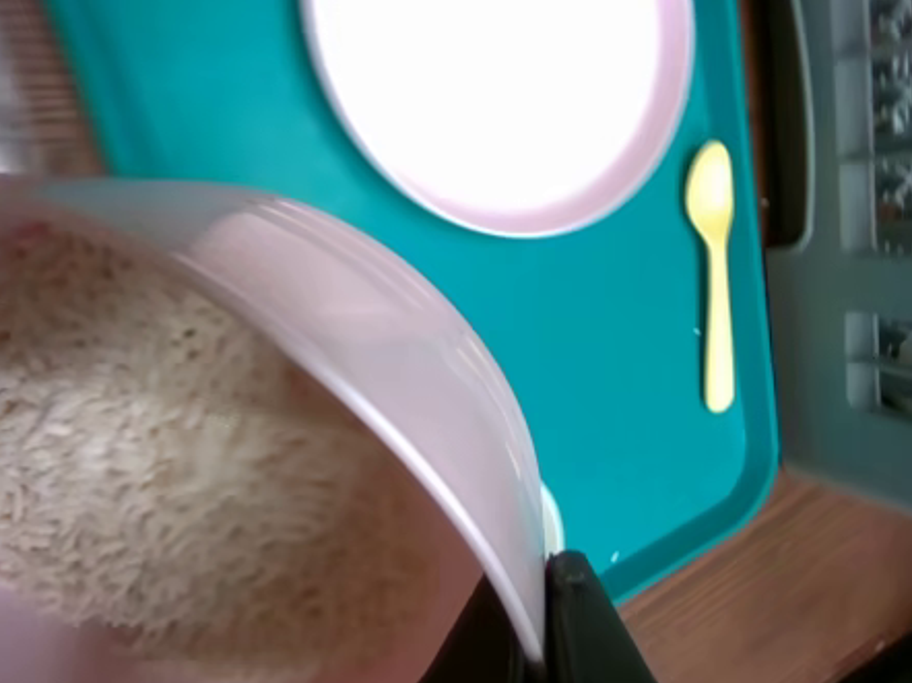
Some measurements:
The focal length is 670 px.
Along the approach direction, how far is the pink plate at (504,73) past the fingertips? Report lengths in inches. Number only. -> 10
Side of the pink plate at (504,73) with respect to the end effector: left or right? -> left
